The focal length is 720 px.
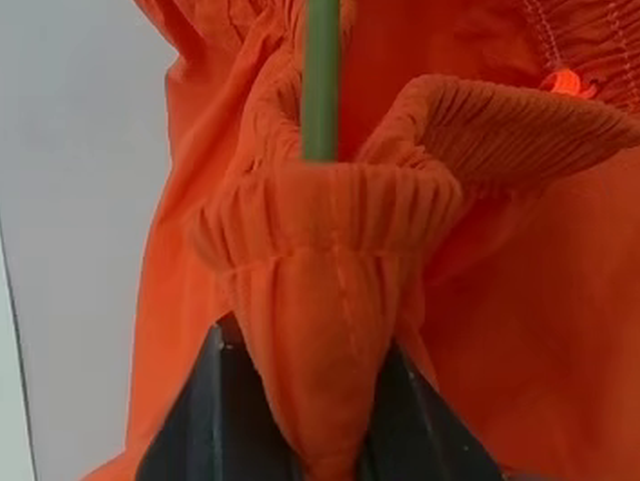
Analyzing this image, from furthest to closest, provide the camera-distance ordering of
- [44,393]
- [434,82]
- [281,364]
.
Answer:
1. [44,393]
2. [434,82]
3. [281,364]

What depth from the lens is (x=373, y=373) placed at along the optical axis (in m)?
0.07

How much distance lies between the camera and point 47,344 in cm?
30.5

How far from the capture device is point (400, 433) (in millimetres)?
67

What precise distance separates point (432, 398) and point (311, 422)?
0.01m

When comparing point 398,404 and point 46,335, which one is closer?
point 398,404

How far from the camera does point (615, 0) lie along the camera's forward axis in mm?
125

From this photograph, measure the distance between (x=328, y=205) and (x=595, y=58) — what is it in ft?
0.27

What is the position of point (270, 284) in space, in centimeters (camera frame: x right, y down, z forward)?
(-0.5, 0.4, 6.4)

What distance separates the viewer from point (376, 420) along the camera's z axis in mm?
68

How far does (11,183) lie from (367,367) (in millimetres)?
340

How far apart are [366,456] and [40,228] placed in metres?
0.31

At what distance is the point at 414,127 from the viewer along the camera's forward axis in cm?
8.0

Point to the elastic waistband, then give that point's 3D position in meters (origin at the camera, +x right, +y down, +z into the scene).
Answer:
[331,214], at (0.001, -0.002, 0.064)

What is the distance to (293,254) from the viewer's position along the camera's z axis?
64 millimetres

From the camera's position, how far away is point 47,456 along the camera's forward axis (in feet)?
0.91

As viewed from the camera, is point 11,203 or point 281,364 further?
point 11,203

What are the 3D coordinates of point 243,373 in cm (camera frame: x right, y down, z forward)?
(-0.8, 1.3, 6.9)
